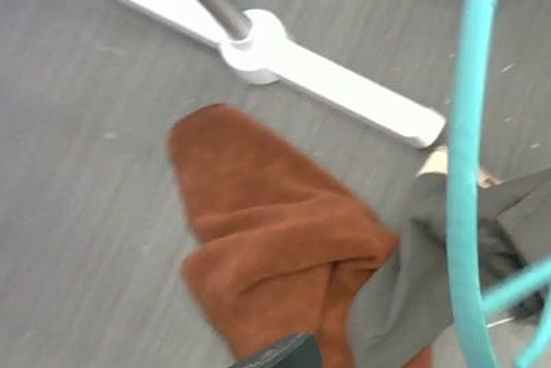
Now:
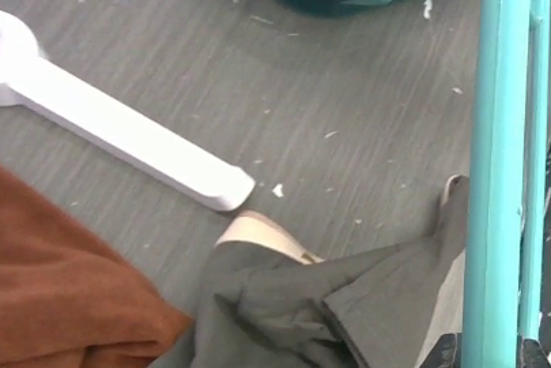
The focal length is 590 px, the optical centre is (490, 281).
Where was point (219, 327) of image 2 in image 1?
[417, 245]
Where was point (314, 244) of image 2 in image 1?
[498, 169]
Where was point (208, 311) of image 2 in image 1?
[407, 232]
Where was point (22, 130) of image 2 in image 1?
[281, 100]
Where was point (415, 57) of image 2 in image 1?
out of view
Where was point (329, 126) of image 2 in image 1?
[507, 59]
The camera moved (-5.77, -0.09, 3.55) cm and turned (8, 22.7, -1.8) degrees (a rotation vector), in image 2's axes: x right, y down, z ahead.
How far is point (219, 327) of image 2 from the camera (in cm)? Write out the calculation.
In image 1: (417, 245)
Lens distortion: small
Without the rotation = (417, 245) rotated by (-8, -22.7, 1.8) degrees = (152, 323)
Parallax in x = 152 - 219 = -67 px
Pixels from centre = 152 - 490 = -338 px
Depth = (focal length × move right - pixels from centre × move ahead) / parallax = (590 × (-5.77) - (-338) × 3.55) / (-67) = (-3404.3 - (-1199.9)) / (-67) = -2204.4 / (-67) = 32.9 cm
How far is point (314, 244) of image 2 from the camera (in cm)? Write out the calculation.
In image 1: (498, 169)
Lens distortion: small
Without the rotation = (498, 169) rotated by (-8, -22.7, 1.8) degrees = (257, 245)
Parallax in x = 257 - 314 = -57 px
Pixels from centre = 257 - 490 = -233 px
Depth = (focal length × move right - pixels from centre × move ahead) / parallax = (590 × (-5.77) - (-233) × 3.55) / (-57) = (-3404.3 - (-827.15)) / (-57) = -2577.15 / (-57) = 45.2 cm
